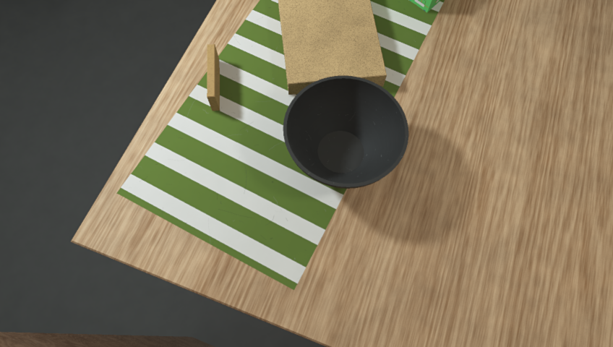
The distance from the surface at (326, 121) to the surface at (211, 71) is 0.168 metres.
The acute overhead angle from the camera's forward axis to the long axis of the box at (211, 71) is 7°.
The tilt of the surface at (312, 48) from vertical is 90°.
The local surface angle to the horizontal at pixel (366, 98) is 63°.
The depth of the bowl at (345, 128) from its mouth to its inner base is 0.065 metres.
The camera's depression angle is 68°.
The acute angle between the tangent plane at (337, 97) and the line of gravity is 30°.
